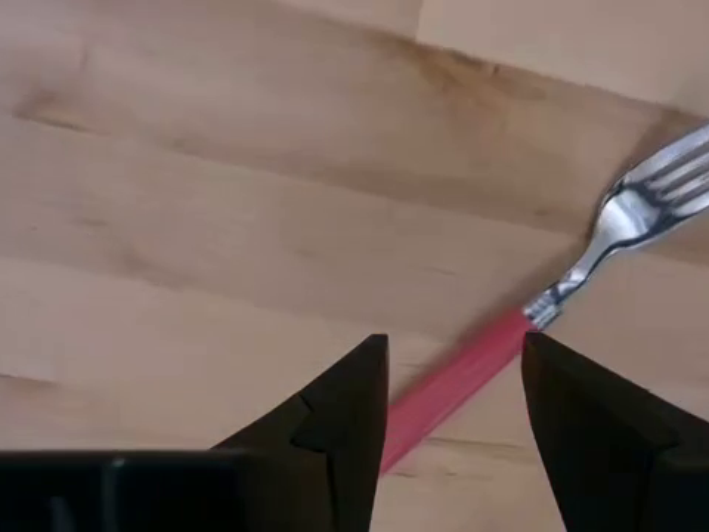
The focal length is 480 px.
The end effector reaches the red-handled fork @ 619,223 with its fingertips after moving 5.4 centimeters to the right, 1.6 centimeters up and 5.0 centimeters forward.
